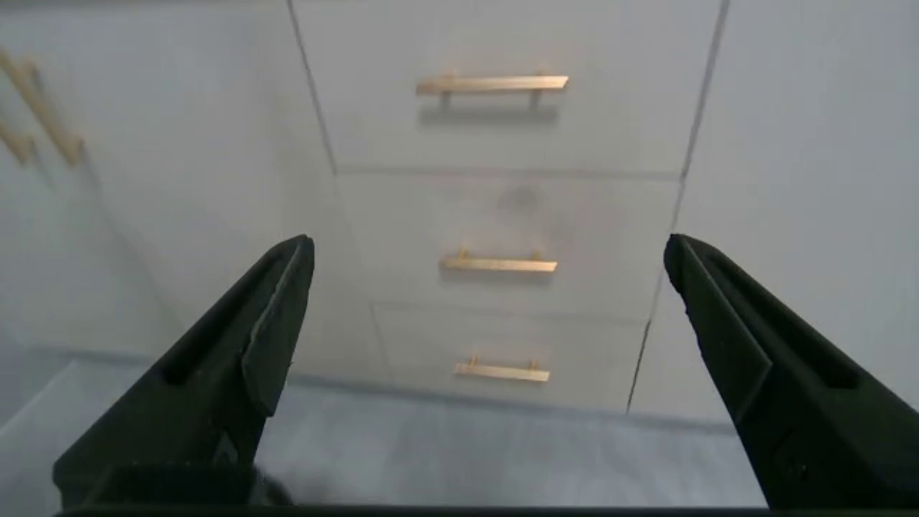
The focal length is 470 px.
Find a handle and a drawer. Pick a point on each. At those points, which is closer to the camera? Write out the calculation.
Handle: at (470, 368), depth ≈ 81.8 cm
Drawer: at (626, 45), depth ≈ 45.1 cm
Compare the depths: 45.1 < 81.8
Closer to the camera: drawer
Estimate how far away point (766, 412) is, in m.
0.09
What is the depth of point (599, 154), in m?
0.53
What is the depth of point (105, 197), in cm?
70.7
